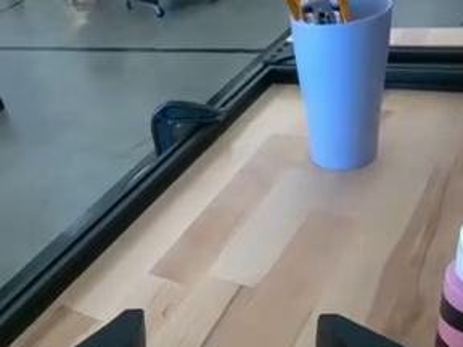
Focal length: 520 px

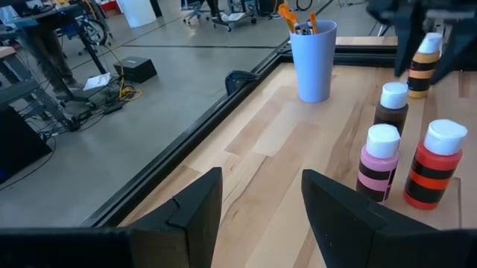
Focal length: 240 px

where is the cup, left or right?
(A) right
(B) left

(A) right

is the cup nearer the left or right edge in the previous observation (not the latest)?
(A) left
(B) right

(B) right

